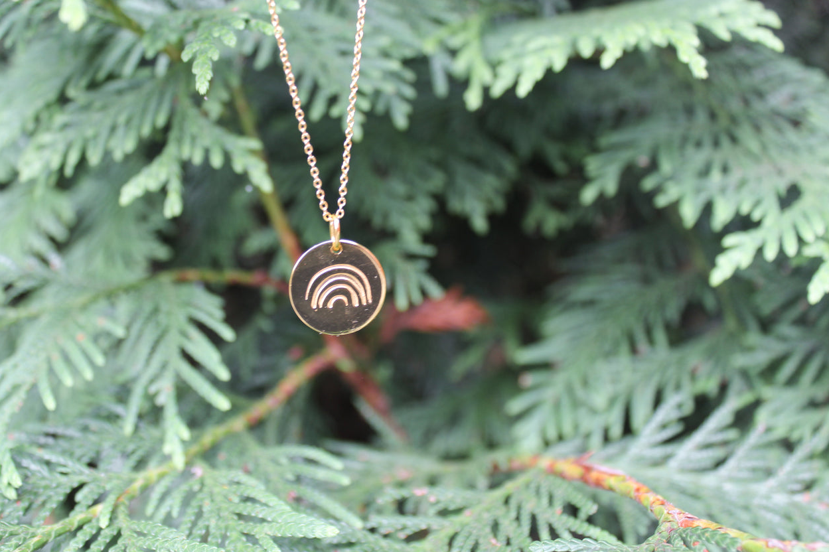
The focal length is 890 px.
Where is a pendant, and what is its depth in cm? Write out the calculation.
Position in the image: (337, 287)
Edges: (296, 311), (378, 263)
Apparent span = sqrt((378 - 296)^2 + (311 - 263)^2) = 95 px
Real span: about 1.5 cm
Depth = focal length * real span / apparent span = 890 * 1.5 / 95 = 14.1 cm
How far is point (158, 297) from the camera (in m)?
0.16
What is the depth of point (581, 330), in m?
0.20
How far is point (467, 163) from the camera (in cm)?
20.2
